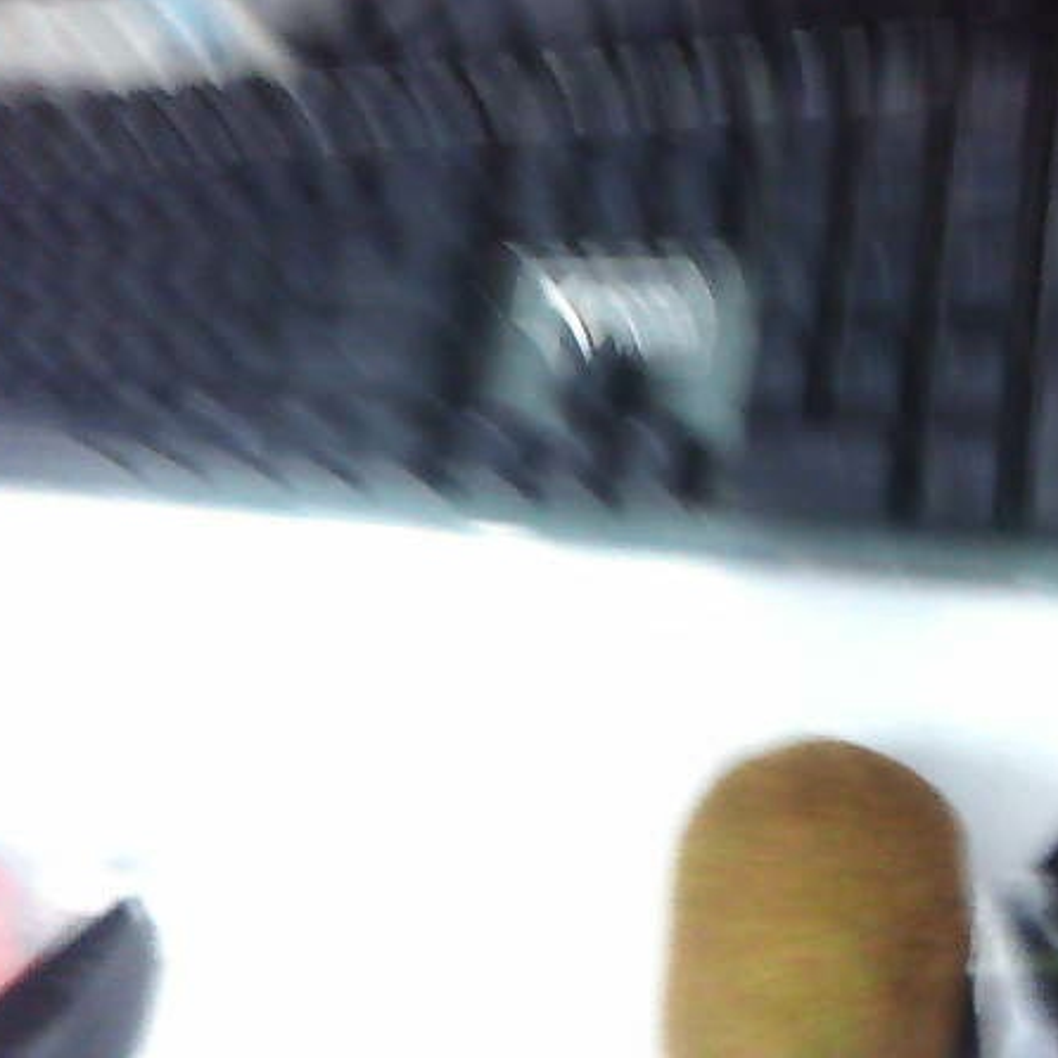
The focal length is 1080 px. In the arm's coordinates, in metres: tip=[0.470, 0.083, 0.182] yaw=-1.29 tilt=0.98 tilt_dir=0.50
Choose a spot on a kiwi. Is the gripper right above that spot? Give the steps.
Kiwi: pixel (817, 897)
Going straight down, the gripper lands at: (781, 926)
Error right in the picture ≈ 0.006 m
Error up in the picture ≈ 0.004 m
Picture right, in the arm's axes = (cos(yaw), sin(yaw)) = (cos(-1.29), sin(-1.29)) = (0.277, -0.961)
Picture up, in the arm's axes = (-sin(yaw), cos(yaw)) = (0.961, 0.277)
Move = error right × picture right + error up × picture up = 0.006 × (0.277, -0.961) + 0.004 × (0.961, 0.277) = (0.006, -0.005) m
New position = tip + move = (0.470, 0.083) + (0.006, -0.005) = (0.476, 0.078) m
Length of the move = √(0.006² + (-0.005)²) = 0.008 m
Lined up (within 0.02 m)? 0.008 < 0.02, so yes
